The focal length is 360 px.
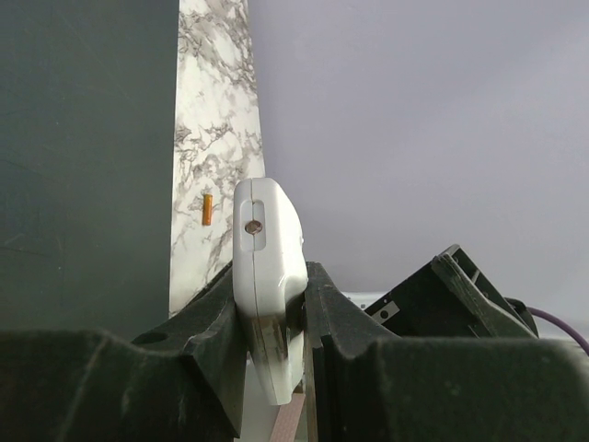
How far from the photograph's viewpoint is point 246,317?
10.1 centimetres

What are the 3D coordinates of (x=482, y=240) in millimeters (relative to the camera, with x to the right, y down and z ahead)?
(386, 32, 745)

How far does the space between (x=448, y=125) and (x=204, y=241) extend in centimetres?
51.5

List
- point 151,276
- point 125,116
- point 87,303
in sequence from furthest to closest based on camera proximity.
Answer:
point 151,276 > point 125,116 > point 87,303

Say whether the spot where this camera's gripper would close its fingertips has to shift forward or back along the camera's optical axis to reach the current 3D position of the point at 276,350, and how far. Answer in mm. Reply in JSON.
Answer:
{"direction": "back", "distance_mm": 35}

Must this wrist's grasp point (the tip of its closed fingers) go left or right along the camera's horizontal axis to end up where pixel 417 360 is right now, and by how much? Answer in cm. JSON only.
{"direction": "right", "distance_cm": 1.7}

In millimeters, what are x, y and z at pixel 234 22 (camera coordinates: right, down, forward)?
(-108, -349, 616)

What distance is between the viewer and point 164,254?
330mm

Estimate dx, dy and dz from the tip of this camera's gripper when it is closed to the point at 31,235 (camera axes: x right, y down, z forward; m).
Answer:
(-0.146, -0.013, 0.056)

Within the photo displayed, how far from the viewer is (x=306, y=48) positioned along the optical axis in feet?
2.342

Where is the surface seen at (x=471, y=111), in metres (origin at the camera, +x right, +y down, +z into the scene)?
(0.333, -0.216, 0.681)

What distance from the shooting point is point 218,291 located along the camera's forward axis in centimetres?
10.9

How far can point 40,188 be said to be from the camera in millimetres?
212

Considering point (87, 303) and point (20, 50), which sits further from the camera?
point (87, 303)

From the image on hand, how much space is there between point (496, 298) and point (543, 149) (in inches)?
22.87

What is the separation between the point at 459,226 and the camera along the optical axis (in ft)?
2.449

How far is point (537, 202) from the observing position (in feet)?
2.299

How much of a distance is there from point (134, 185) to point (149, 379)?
0.275 m

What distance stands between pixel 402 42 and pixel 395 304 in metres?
0.592

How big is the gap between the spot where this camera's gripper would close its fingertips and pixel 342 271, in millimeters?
699

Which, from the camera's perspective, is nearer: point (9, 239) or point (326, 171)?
point (9, 239)

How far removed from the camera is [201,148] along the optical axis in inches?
19.57

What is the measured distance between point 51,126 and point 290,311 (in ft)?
0.672

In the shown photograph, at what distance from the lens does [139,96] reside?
29.9cm

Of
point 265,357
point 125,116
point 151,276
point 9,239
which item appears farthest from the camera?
point 151,276

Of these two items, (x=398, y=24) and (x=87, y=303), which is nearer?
(x=87, y=303)

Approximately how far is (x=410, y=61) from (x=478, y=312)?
0.612 m
